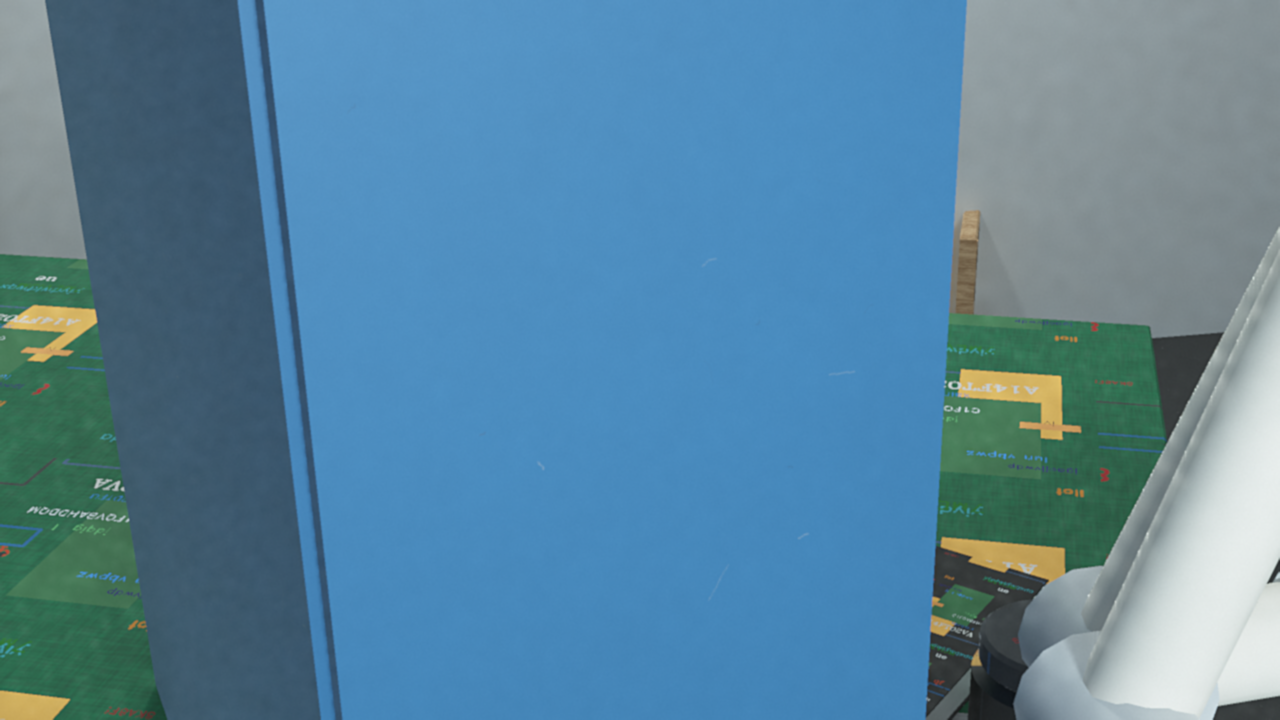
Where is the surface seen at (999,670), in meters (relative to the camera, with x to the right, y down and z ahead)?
(0.154, 0.133, 0.717)

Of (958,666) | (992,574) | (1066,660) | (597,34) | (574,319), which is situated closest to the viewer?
(597,34)

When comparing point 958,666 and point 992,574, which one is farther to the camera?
point 992,574

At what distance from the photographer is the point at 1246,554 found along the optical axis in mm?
564

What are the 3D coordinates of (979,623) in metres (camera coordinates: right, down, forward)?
(0.177, 0.138, 0.874)

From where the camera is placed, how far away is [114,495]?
3.509 feet

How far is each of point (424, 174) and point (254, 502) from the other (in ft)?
0.415

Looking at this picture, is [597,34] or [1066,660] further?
[1066,660]

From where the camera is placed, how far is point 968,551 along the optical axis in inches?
38.73

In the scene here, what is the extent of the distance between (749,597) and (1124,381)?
821mm

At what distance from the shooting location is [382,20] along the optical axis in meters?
0.345

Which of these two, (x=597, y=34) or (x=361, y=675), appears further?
(x=361, y=675)

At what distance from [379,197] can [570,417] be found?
0.074 m

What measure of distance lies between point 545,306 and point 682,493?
6.7cm

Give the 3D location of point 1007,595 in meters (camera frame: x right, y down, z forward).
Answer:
(0.197, 0.126, 0.899)

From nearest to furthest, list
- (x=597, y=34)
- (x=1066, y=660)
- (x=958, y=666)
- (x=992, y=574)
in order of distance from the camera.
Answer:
(x=597, y=34), (x=1066, y=660), (x=958, y=666), (x=992, y=574)

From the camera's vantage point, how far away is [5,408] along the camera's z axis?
3.919 ft

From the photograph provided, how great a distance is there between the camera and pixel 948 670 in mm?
835

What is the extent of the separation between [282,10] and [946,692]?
58.0cm

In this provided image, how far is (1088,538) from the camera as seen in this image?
99.5cm

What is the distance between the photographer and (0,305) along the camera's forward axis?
1.380 m

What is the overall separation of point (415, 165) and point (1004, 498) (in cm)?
74.7

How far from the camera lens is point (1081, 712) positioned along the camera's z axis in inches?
23.45
